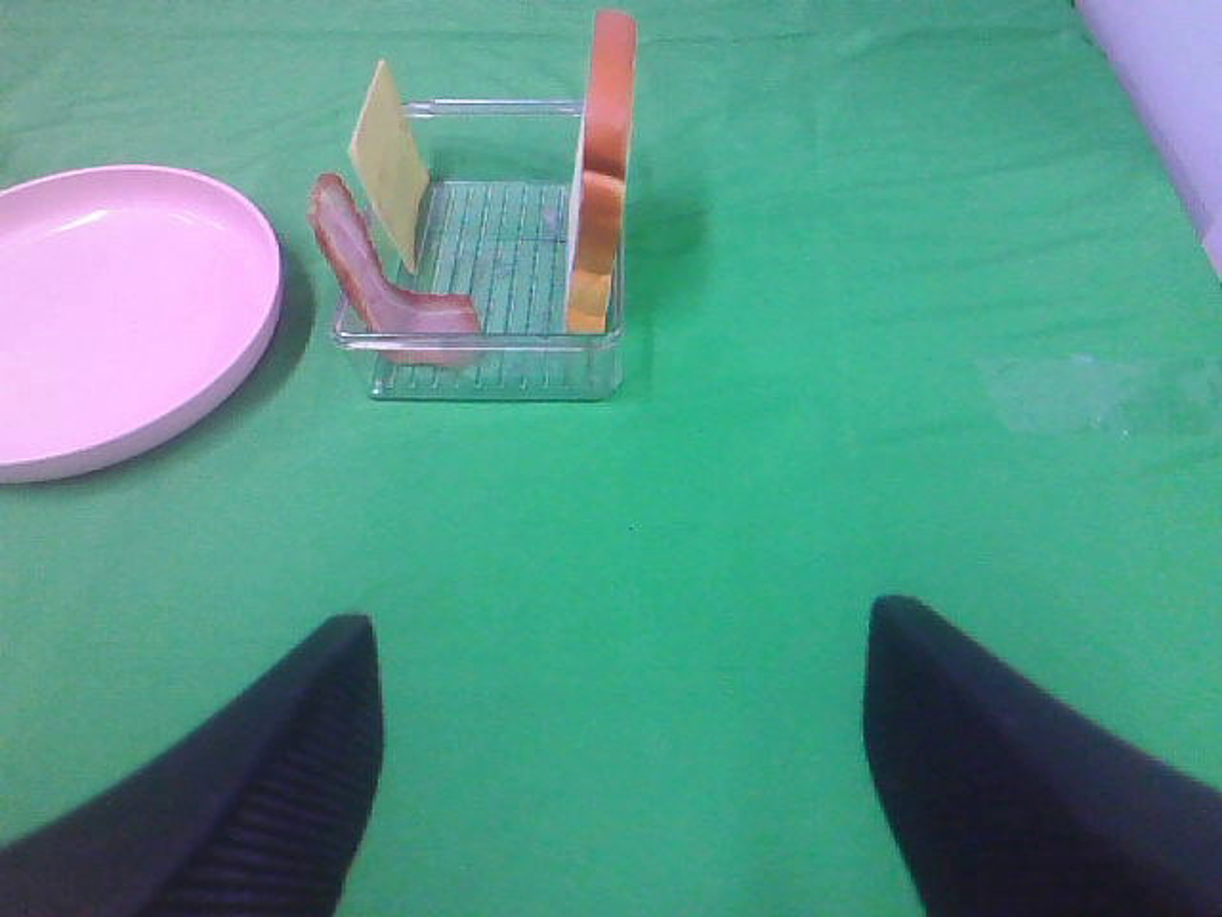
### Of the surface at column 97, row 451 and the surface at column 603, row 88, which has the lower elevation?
the surface at column 97, row 451

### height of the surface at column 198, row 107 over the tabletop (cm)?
0.0 cm

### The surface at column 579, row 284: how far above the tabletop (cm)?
3.5 cm

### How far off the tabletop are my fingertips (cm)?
24.0 cm

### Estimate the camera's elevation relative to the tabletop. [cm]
35.4 cm

